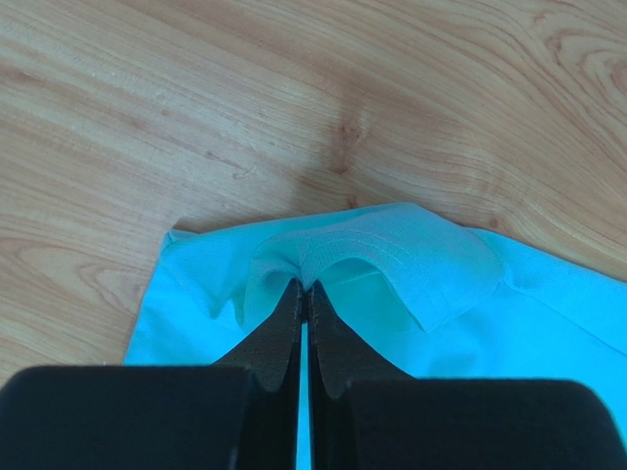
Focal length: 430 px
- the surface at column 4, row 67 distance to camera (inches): 8
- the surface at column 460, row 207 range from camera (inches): 9
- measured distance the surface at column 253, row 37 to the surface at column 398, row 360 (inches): 7
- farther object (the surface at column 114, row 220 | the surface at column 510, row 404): surface at column 114, row 220
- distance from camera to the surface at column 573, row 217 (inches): 9
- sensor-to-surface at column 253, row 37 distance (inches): 8
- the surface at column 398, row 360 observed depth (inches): 10
